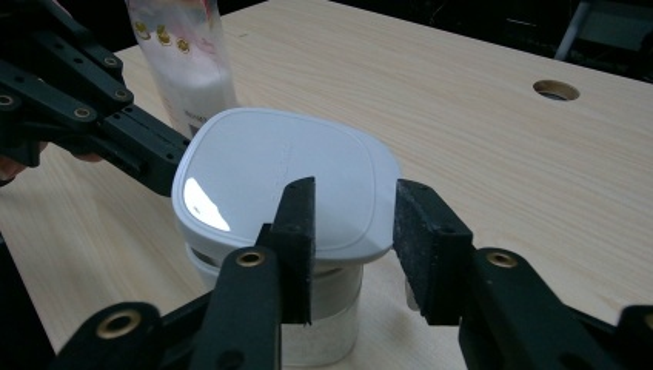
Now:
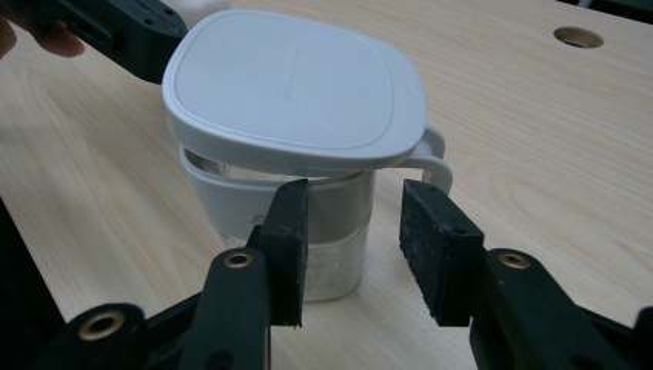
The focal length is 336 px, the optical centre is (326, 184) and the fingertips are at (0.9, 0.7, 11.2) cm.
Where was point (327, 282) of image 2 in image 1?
[321, 351]
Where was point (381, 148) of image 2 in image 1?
[364, 247]
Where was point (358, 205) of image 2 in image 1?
[349, 281]
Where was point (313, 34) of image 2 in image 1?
[308, 127]
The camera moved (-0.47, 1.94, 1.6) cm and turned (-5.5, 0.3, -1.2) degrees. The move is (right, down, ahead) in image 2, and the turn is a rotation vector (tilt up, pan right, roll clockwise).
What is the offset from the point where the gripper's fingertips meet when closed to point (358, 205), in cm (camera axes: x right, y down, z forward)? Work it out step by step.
In image 1: (349, 281)
Lens distortion: small
Corrected for the turn = (349, 281) rotated by (5.5, -0.3, 1.2) degrees = (345, 247)
Shift in y = 247 − 205 = 42 px
Pixels from centre = 247 − 184 = 63 px
Depth = (focal length × move down − pixels from centre × move ahead) ÷ shift = (336 × 1.94 − 63 × 1.6) ÷ 42 = (651.84 − 100.8) ÷ 42 = 551.04 ÷ 42 = 13.1 cm
Right of the camera = (x − centre x) × depth ÷ focal length = (358 − 326) × 13.1 ÷ 336 = 1.2 cm
Down from the camera = (y − centre y) × depth ÷ focal length = (205 − 184) × 13.1 ÷ 336 = 0.8 cm
From the fingertips = (right, down, depth) − fingertips = (1.2, 0.8, 13.1) − (0.9, 0.7, 11.2) = (0.3, 0.1, 1.9) cm
Between the fingers? no
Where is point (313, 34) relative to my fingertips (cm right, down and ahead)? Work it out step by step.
In image 1: (308, 127)
Lens distortion: small
Corrected for the turn = (308, 127) rotated by (5.5, -0.3, 1.2) degrees = (307, 93)
Shift in y = 93 − 34 = 59 px
Pixels from centre = 93 − 184 = -91 px
Depth = (focal length × move down − pixels from centre × move ahead) ÷ shift = (336 × 1.94 − (-91) × 1.6) ÷ 59 = (651.84 − (-145.6)) ÷ 59 = 797.44 ÷ 59 = 13.5 cm
Right of the camera = (x − centre x) × depth ÷ focal length = (313 − 326) × 13.5 ÷ 336 = -0.5 cm
Down from the camera = (y − centre y) × depth ÷ focal length = (34 − 184) × 13.5 ÷ 336 = -6.0 cm
From the fingertips = (right, down, depth) − fingertips = (-0.5, -6.0, 13.5) − (0.9, 0.7, 11.2) = (-1.4, -6.7, 2.3) cm
Between the fingers? no
